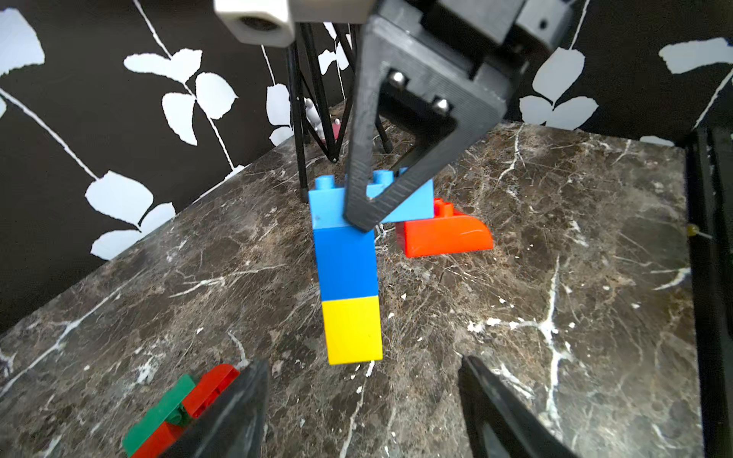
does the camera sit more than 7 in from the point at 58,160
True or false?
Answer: true
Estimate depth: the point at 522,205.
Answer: Close to 15.4 in.
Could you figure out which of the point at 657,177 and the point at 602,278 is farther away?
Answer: That's the point at 657,177.
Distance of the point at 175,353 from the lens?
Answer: Approximately 12.2 in.
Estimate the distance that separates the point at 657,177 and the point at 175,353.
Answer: It comes to 28.2 in.
